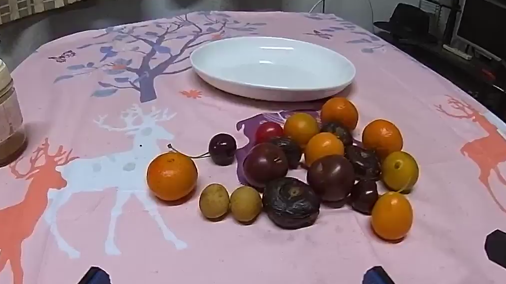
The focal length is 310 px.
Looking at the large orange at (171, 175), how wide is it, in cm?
Around 4.2cm
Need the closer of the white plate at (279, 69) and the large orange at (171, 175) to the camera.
The large orange
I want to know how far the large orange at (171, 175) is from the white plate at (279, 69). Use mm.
Around 327mm
